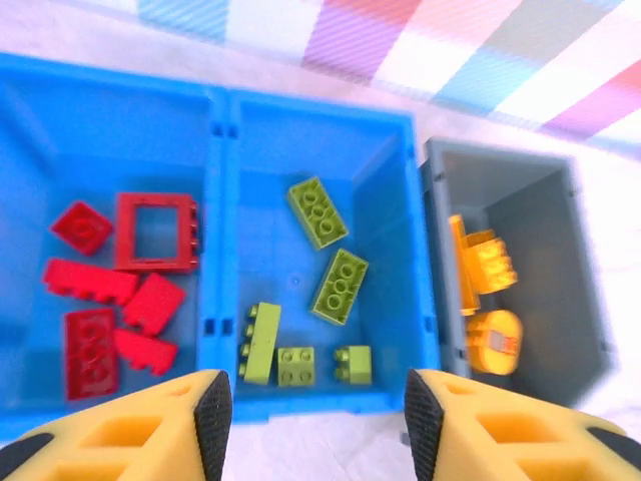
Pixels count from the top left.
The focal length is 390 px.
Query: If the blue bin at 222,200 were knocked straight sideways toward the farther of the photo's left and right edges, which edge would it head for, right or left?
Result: right
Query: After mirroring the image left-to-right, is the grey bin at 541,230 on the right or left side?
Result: left
